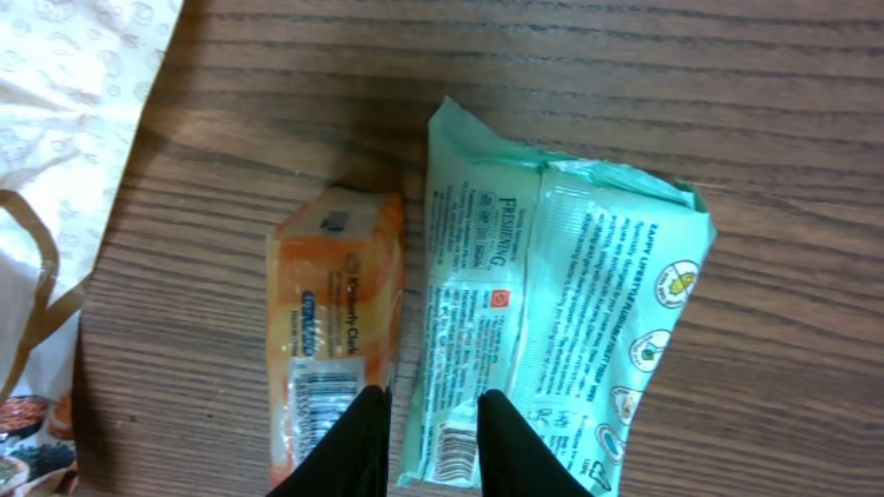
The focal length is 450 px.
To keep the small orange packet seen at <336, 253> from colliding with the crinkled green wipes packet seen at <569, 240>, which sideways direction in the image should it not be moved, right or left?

Right

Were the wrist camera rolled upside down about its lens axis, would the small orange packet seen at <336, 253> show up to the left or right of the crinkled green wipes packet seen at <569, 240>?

Right

